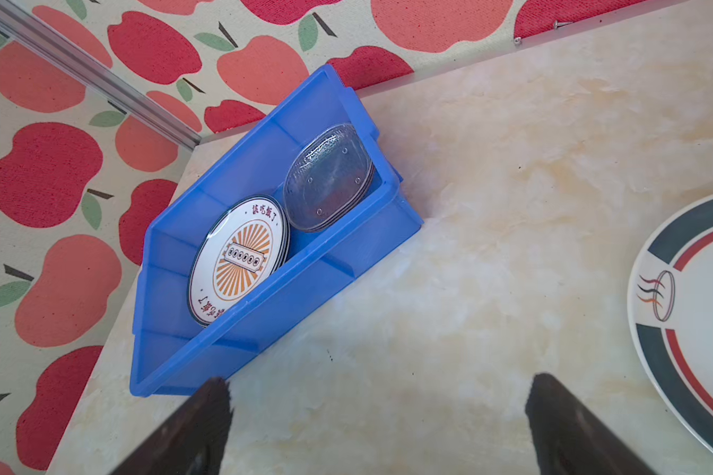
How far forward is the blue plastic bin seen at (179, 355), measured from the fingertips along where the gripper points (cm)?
19.6
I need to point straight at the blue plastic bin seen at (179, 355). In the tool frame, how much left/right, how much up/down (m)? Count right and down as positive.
-0.201, 0.218
